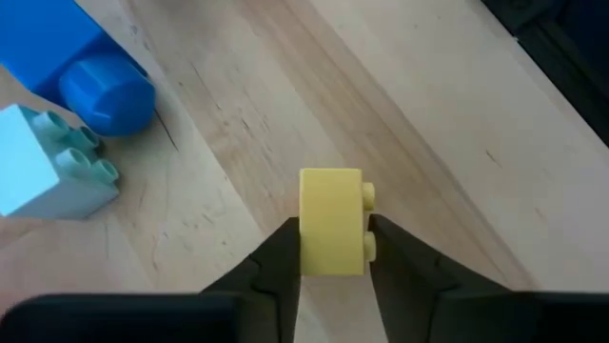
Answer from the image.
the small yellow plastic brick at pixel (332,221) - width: 21 mm
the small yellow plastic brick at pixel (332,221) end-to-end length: 31 mm
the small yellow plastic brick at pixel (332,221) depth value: 92 mm
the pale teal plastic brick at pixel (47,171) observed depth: 93 mm
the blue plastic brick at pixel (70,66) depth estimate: 102 mm
